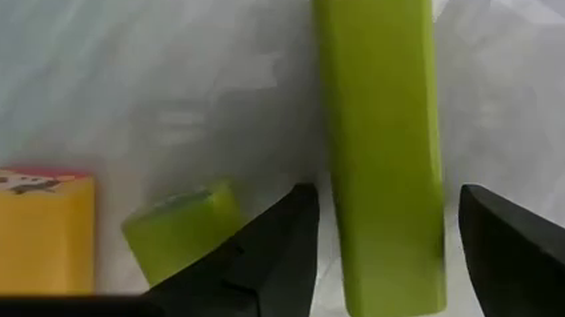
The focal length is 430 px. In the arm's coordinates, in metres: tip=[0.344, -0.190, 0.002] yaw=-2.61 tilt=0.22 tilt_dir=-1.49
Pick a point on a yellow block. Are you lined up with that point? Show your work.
Yellow block: at (29, 227)
Where the gripper would land: (383, 208)
Offset right in the picture ≈ -0.082 m
Offset up in the picture ≈ -0.001 m
Picture right, in the arm's axes = (cos(yaw), sin(yaw)) = (cos(-2.61), sin(-2.61)) = (-0.862, -0.507)
Picture up, in the arm's axes = (-sin(yaw), cos(yaw)) = (0.507, -0.862)
Move = offset right × picture right + offset up × picture up = -0.082 × (-0.862, -0.507) + (-0.001) × (0.507, -0.862) = (0.070, 0.042) m
New position = tip + move = (0.344, -0.190) + (0.070, 0.042) = (0.414, -0.148) m
Distance to move = √(0.070² + 0.042²) = 0.082 m
Lined up (within 0.02 m)? 0.082 ≥ 0.02, so no
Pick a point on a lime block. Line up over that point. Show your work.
Lime block: at (379, 148)
Where the gripper would land: (383, 208)
Offset right in the picture ≈ -0.003 m
Offset up in the picture ≈ 0.018 m
Picture right, in the arm's axes = (cos(yaw), sin(yaw)) = (cos(-2.61), sin(-2.61)) = (-0.862, -0.507)
Picture up, in the arm's axes = (-sin(yaw), cos(yaw)) = (0.507, -0.862)
Move = offset right × picture right + offset up × picture up = -0.003 × (-0.862, -0.507) + 0.018 × (0.507, -0.862) = (0.012, -0.014) m
New position = tip + move = (0.344, -0.190) + (0.012, -0.014) = (0.356, -0.204) m
Distance to move = √(0.012² + (-0.014)²) = 0.018 m
Already lined up (within 0.02 m)? 0.018 < 0.02, so yes
